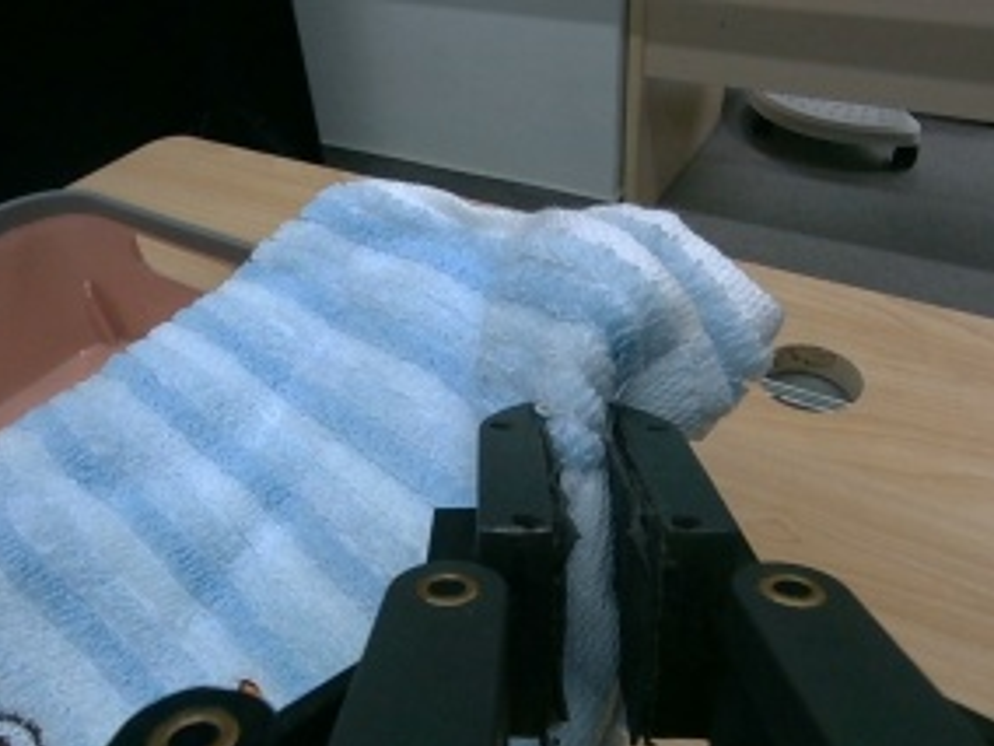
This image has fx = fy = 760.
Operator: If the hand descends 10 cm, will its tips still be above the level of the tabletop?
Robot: Yes.
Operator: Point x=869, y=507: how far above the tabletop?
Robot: 0.0 cm.
